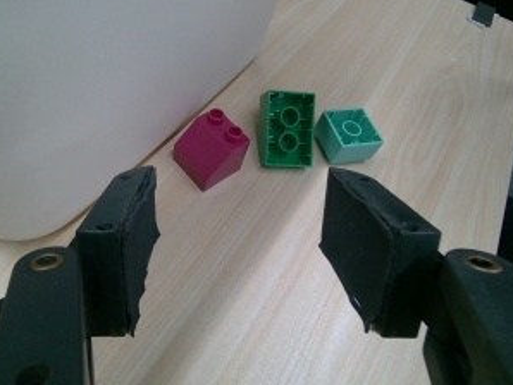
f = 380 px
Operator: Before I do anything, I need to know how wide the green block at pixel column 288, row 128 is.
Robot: 0.035 m.
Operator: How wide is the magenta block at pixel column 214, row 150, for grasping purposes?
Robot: 0.042 m.
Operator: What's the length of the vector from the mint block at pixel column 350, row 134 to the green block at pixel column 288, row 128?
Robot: 0.041 m.
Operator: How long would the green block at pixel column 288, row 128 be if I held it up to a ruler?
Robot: 0.049 m.
